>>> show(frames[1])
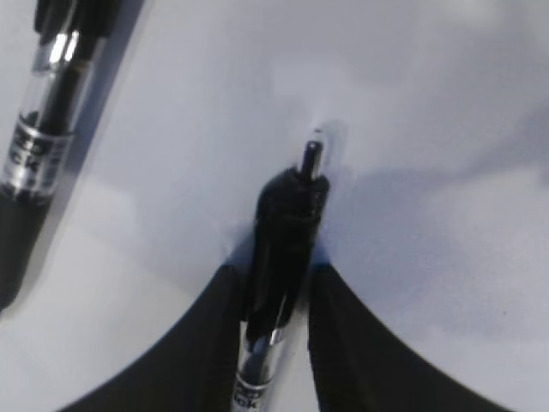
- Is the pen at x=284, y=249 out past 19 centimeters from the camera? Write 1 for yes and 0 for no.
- 0
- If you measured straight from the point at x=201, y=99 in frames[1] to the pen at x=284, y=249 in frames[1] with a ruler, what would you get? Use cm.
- ~4.0 centimeters
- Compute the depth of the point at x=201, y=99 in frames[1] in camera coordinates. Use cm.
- ~9.6 centimeters
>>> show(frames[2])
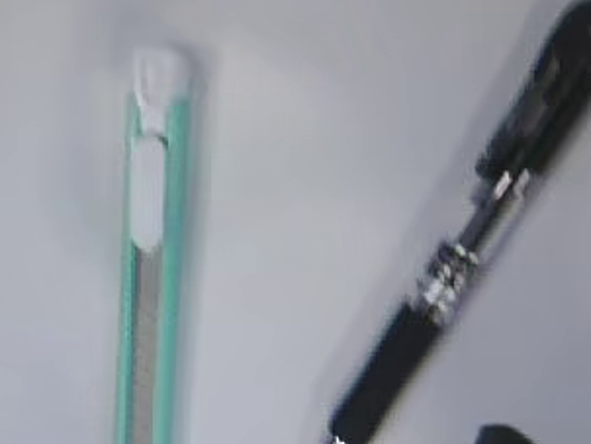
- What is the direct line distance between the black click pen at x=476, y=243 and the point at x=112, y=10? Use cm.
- ~11.3 centimeters
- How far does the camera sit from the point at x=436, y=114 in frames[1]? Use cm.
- ~9.6 centimeters
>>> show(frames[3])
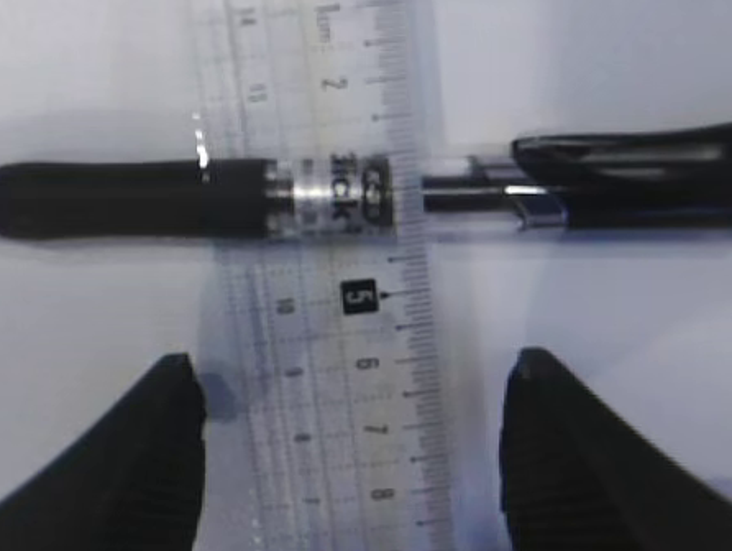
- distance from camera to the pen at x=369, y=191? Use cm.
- ~11.1 centimeters
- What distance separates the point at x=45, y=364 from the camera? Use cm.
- ~12.7 centimeters
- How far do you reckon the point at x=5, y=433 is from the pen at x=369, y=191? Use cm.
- ~7.0 centimeters
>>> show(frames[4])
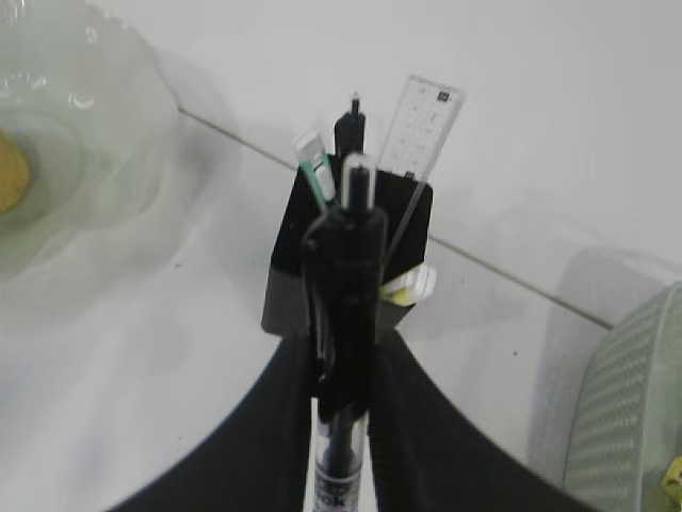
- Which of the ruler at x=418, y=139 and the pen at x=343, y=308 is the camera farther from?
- The ruler
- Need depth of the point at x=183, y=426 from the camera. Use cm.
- ~30.7 centimeters
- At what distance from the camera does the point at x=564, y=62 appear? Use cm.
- ~49.4 centimeters
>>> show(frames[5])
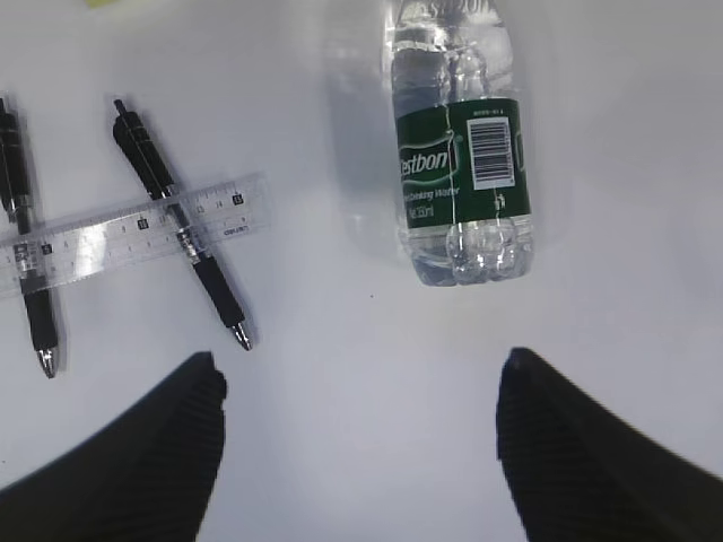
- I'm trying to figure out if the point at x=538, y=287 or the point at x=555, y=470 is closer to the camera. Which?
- The point at x=555, y=470
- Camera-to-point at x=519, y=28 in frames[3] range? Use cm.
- ~11.6 centimeters
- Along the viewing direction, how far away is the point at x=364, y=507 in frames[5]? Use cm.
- ~31.2 centimeters
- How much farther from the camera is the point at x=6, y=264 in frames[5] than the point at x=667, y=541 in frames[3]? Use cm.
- 21.2 centimeters
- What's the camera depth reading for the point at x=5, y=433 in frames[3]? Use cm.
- ~12.9 centimeters
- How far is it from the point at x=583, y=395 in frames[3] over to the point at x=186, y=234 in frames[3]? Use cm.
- ~5.8 centimeters
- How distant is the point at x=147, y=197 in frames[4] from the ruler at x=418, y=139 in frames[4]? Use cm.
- ~20.3 centimeters
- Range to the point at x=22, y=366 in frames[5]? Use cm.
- ~29.8 centimeters
